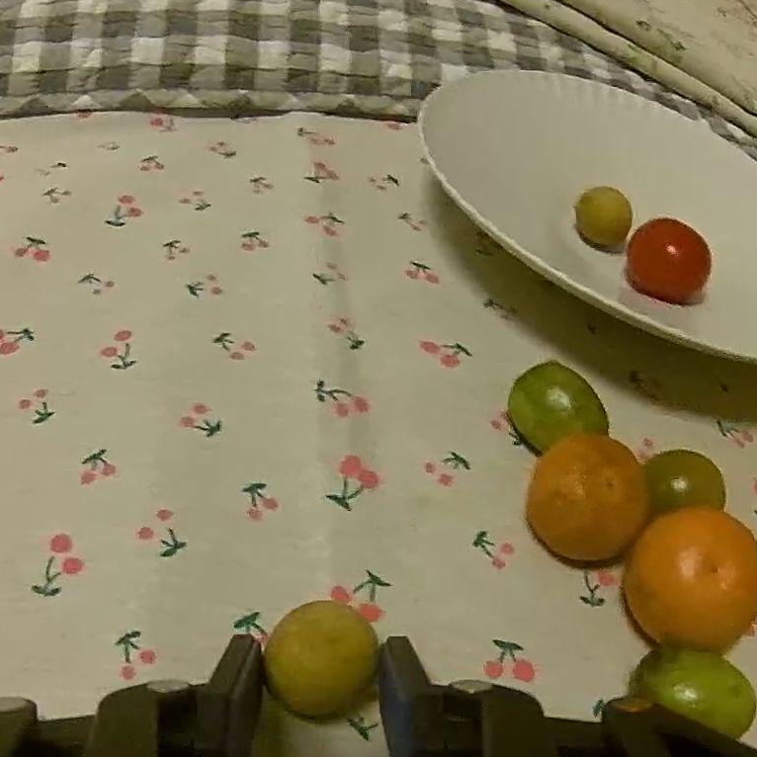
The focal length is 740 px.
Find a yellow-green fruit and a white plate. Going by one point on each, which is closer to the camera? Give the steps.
Yellow-green fruit: pixel (322, 657), depth ≈ 14.4 cm
White plate: pixel (530, 143), depth ≈ 31.9 cm
Compare the depths: 14.4 < 31.9
Closer to the camera: yellow-green fruit
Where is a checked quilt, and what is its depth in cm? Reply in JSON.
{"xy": [36, 15], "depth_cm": 29.9}
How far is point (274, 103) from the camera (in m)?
0.325
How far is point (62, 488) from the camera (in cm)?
20.3
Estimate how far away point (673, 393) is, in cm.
26.0
